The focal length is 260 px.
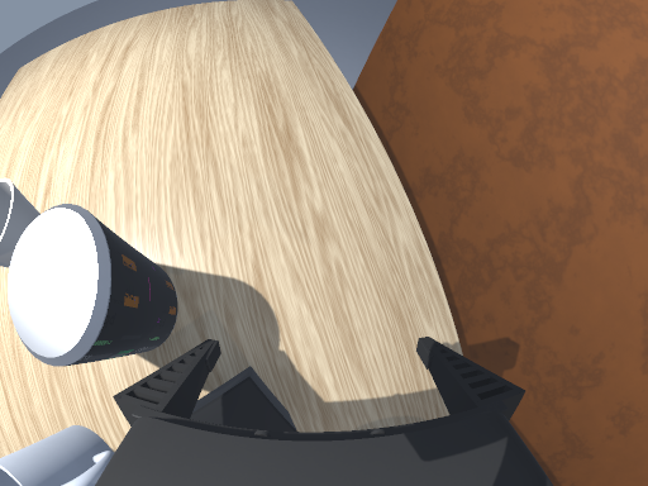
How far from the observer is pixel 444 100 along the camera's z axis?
1.454ft

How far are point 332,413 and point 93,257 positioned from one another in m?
0.194

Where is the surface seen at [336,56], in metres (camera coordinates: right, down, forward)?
(0.091, -1.415, 1.584)

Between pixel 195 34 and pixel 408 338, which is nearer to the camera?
pixel 408 338

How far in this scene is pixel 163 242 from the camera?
7.19 inches

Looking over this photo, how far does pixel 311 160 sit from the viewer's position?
0.803ft

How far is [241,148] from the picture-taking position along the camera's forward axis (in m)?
0.228

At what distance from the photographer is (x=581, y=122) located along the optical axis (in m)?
0.205

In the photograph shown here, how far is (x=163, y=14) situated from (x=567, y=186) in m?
0.769

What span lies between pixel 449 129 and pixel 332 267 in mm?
440

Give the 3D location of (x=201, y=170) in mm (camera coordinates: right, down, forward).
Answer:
(-112, -67, 211)

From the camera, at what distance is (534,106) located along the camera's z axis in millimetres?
271

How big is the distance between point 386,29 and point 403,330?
720 mm

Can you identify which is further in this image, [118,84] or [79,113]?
[118,84]

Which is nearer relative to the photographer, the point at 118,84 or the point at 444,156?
the point at 118,84

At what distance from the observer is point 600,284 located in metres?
0.224

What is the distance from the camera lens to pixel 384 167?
0.267 meters
